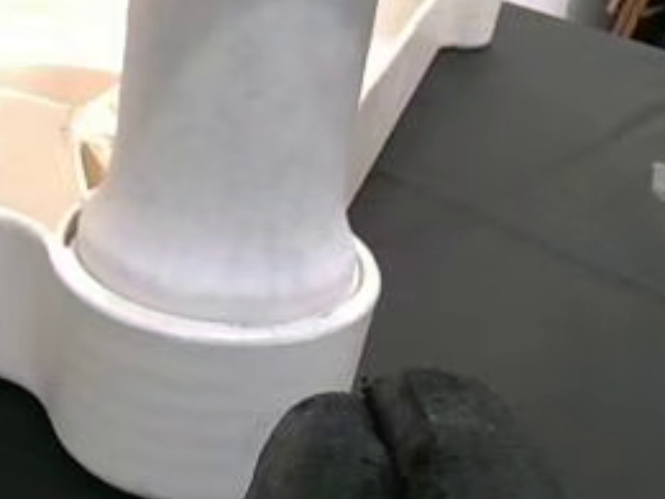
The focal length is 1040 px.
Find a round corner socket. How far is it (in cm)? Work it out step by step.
Pixel: (167, 403)
Opposite edges: (44, 374), (354, 374)
Size in pixels = 354 - 44 = 310 px
Physical size ≈ 5.9 cm
Depth = focal length · physical size / size in pixels = 1040 · 5.9 / 310 = 19.8 cm
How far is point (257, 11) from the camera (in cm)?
15.4
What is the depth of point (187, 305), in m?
0.178
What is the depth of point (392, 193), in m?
0.358
